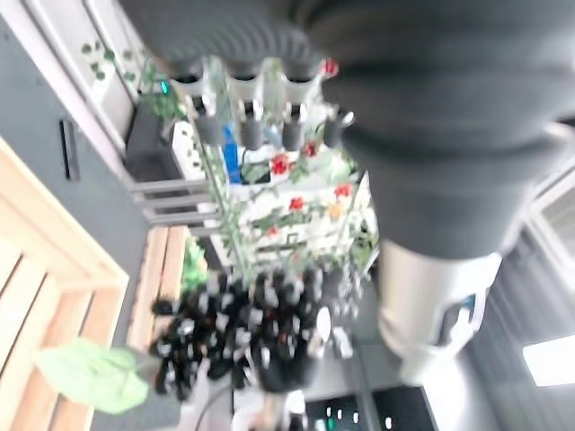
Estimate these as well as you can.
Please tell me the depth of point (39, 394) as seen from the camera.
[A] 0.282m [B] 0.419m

B

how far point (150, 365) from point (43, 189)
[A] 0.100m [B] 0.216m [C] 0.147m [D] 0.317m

D

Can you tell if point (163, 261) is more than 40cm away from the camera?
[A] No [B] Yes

B

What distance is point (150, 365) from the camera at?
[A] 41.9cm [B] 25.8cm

B

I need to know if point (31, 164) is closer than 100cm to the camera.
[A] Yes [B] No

A

